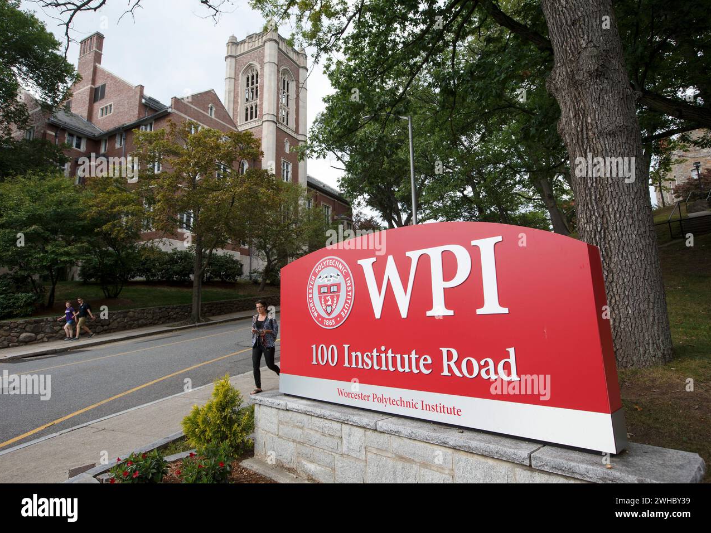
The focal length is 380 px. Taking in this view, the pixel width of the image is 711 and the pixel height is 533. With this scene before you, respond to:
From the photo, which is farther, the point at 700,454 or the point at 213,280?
the point at 213,280

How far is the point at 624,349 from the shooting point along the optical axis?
16.1ft

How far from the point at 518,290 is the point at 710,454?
8.15 ft

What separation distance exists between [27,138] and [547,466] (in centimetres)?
4316

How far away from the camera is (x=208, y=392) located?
25.2 ft

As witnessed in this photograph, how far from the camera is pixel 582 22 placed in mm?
5193

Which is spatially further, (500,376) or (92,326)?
(92,326)

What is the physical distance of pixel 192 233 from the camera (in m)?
22.4

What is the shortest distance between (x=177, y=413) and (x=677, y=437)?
6.76 meters

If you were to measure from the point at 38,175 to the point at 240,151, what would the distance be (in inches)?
459

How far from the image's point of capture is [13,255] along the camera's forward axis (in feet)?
54.4

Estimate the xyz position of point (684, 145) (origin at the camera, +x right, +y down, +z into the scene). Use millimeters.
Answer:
(14043, -5180, 16271)

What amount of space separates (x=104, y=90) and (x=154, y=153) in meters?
29.5

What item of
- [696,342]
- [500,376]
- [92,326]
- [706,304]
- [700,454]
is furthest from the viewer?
[92,326]

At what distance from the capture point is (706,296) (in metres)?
9.88

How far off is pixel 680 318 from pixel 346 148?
40.0 feet

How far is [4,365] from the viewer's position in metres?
12.1

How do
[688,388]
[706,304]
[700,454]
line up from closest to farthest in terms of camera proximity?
[700,454], [688,388], [706,304]

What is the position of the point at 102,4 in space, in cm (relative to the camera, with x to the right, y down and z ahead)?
(-412, -428, 622)

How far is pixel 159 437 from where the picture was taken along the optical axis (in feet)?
17.7

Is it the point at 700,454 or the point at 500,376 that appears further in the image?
the point at 700,454

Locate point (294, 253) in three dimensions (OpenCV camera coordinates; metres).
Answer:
(-5.09, -1.09, 31.66)

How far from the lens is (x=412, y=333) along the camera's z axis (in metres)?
3.26
